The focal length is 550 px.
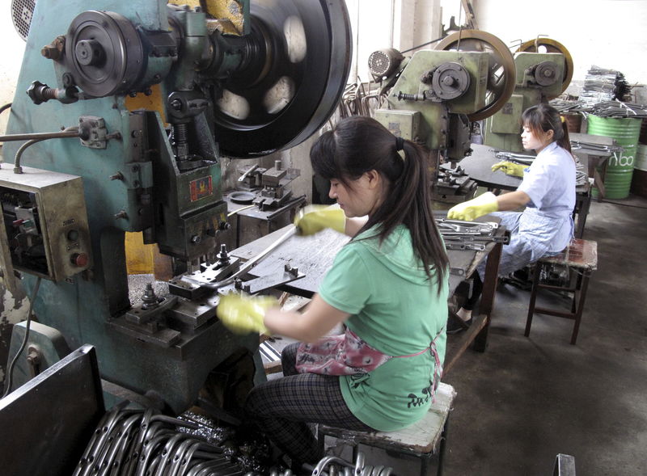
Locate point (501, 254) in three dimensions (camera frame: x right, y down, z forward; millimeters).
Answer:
(909, 82, 2824)

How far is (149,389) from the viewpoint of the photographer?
4.79 ft

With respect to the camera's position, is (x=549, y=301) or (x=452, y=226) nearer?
(x=452, y=226)

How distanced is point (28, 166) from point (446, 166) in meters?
2.57

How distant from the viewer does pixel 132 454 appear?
1304 millimetres

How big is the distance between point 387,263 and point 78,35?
0.79 meters

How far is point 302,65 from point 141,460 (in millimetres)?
1071

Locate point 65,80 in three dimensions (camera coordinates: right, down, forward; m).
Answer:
(-0.54, -0.33, 1.16)

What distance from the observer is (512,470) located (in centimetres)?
206

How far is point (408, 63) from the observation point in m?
2.80

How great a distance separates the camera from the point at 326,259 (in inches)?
74.9

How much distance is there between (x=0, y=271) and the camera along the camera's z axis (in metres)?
1.30

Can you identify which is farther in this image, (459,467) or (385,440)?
(459,467)

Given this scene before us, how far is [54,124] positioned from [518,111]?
3.24 m

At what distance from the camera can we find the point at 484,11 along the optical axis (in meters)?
6.74

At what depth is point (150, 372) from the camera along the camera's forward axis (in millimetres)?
1432

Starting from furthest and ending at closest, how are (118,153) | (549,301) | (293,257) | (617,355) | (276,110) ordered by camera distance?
(549,301) → (617,355) → (293,257) → (276,110) → (118,153)

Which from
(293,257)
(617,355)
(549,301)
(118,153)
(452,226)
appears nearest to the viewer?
(118,153)

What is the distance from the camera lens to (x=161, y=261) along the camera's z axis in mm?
2525

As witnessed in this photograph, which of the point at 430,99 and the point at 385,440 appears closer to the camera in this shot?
the point at 385,440

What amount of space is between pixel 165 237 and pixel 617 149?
3.83m

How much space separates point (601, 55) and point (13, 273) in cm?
672

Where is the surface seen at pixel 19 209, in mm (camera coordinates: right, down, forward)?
(-672, -62, 1223)
